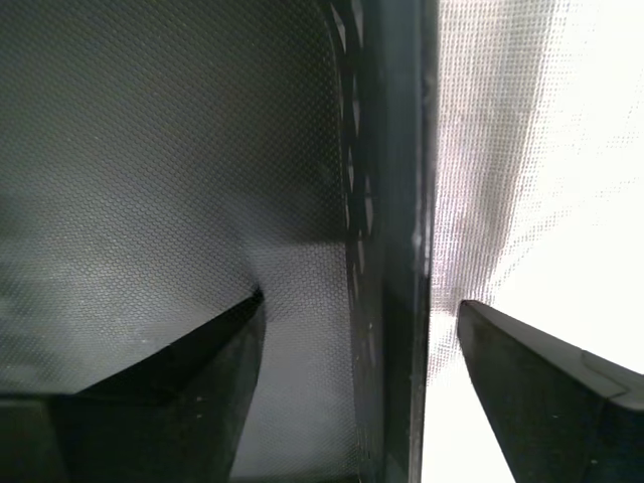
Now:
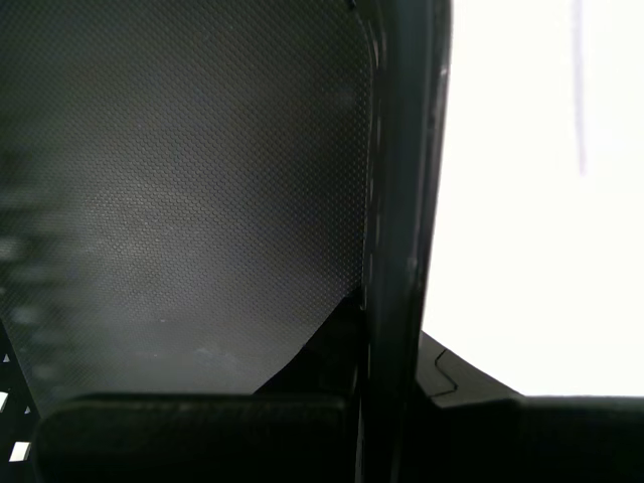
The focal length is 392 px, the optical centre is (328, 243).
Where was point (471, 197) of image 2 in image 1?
out of view
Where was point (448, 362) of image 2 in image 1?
on the gripper
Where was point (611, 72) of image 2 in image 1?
out of view
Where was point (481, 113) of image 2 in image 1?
out of view
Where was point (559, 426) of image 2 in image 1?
on the gripper
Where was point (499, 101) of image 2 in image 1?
out of view
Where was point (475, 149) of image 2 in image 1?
out of view
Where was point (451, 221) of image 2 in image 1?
out of view
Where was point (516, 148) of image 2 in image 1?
out of view
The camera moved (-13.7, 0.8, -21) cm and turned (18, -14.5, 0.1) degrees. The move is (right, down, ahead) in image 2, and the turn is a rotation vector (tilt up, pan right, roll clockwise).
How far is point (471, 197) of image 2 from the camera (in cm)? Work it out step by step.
Match in image 1: out of view, so can't triangulate
Depth ≈ 27.3 cm
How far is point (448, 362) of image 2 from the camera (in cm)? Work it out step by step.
Match in image 1: it moves with the camera, so can't triangulate
Depth ≈ 7.2 cm
